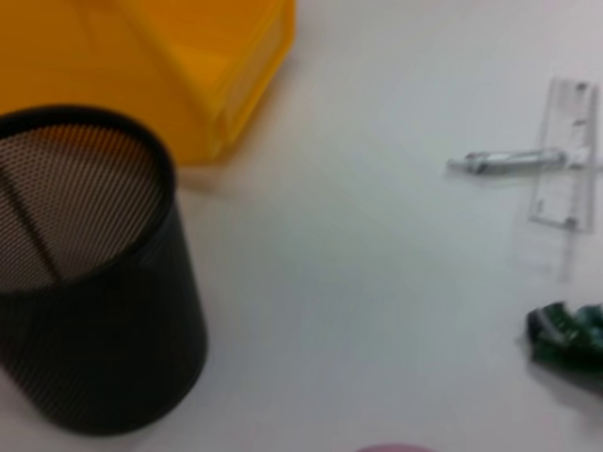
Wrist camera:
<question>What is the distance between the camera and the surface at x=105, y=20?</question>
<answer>25.0 centimetres</answer>
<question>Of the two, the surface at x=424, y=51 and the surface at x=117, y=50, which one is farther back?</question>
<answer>the surface at x=424, y=51</answer>
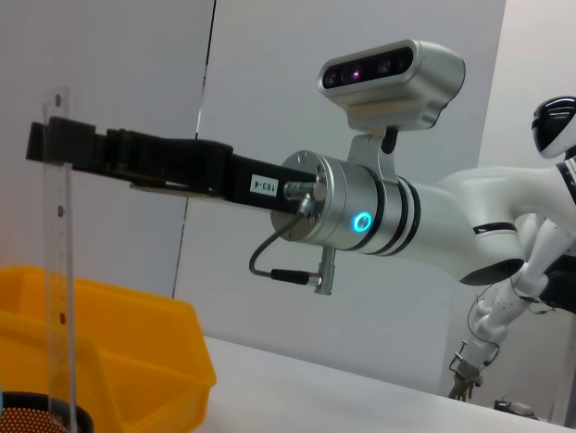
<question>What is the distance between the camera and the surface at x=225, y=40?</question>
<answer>81.7 centimetres</answer>
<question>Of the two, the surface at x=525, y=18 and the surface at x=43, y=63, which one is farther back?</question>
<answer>the surface at x=525, y=18</answer>
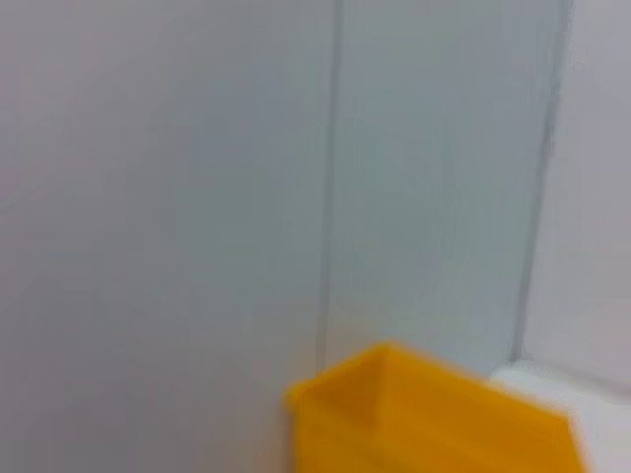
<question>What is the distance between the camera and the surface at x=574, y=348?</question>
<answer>78.6 centimetres</answer>
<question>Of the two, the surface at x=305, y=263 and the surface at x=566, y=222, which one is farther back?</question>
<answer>the surface at x=566, y=222</answer>
